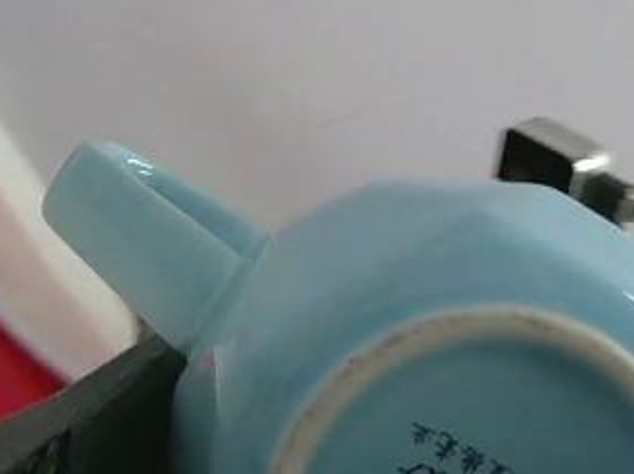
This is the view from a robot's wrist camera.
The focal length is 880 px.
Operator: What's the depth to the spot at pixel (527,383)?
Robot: approximately 89 millimetres
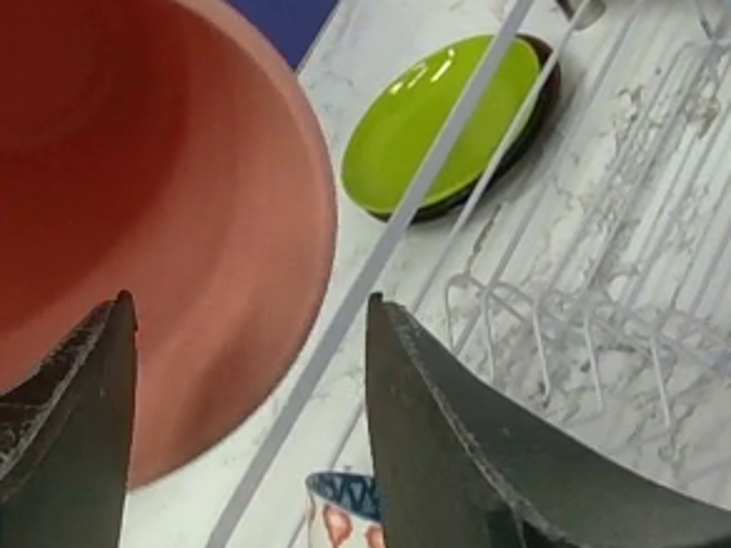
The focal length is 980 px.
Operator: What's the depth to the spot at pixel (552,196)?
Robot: approximately 581 millimetres
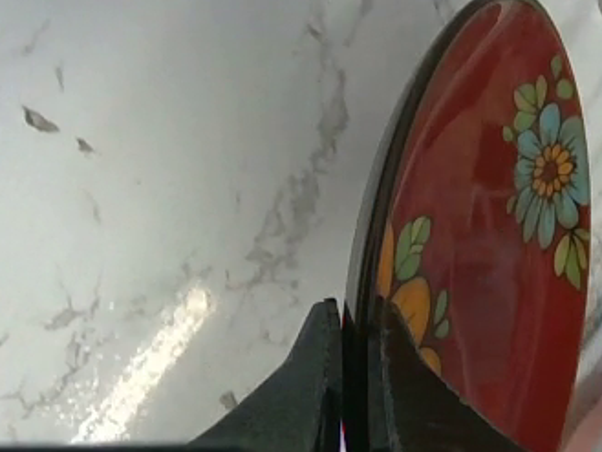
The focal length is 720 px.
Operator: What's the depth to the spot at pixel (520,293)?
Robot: approximately 221 millimetres
